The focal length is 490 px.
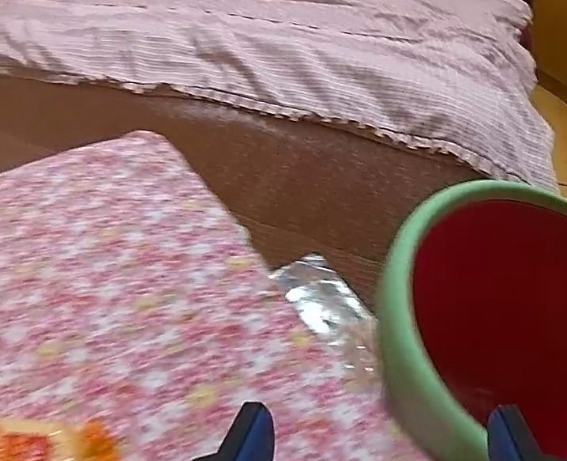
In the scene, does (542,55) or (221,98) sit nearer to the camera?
(221,98)

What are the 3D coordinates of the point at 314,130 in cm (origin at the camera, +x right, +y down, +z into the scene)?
(4.1, -14.3, 68.3)

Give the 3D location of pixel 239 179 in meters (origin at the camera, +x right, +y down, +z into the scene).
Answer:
(-0.070, -0.081, 0.760)

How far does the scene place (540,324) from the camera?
37.5cm

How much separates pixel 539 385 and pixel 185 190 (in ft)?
1.193

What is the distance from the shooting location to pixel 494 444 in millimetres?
98

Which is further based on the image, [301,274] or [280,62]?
[280,62]

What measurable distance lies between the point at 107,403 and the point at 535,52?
2.895 meters

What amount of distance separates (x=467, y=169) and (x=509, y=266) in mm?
299

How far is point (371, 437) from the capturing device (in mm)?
201

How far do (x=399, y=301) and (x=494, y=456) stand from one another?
0.155 m

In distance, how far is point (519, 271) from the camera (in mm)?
358

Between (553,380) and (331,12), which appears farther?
(331,12)

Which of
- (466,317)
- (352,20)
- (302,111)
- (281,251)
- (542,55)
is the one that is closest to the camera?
(466,317)

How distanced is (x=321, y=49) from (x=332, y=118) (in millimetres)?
154

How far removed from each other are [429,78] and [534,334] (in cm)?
44.2

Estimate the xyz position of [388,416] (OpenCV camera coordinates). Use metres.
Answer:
(0.049, 0.090, 0.218)

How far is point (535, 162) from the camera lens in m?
0.631

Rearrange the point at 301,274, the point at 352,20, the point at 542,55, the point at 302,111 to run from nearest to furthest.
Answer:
the point at 301,274
the point at 302,111
the point at 352,20
the point at 542,55

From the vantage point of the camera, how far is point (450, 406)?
0.206 meters

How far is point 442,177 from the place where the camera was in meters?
0.642

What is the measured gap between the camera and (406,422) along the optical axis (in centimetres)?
22.2

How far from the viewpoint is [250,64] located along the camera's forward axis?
74.7 centimetres
